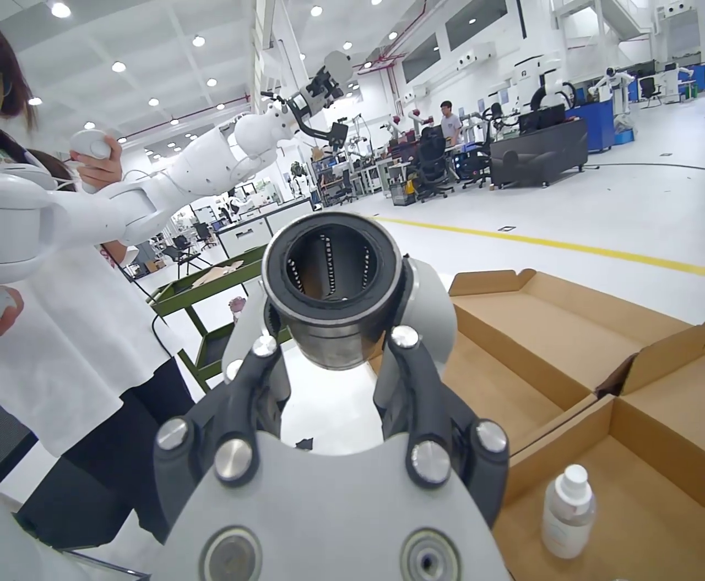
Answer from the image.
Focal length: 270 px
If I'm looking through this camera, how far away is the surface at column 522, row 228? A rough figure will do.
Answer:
roughly 2.1 metres
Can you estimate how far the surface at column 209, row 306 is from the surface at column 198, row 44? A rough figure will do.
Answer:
roughly 4.8 metres
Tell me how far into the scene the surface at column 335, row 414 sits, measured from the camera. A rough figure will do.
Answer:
roughly 0.5 metres
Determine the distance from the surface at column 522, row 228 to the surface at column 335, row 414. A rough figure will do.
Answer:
roughly 2.3 metres
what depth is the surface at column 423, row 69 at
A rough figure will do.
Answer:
roughly 6.2 metres
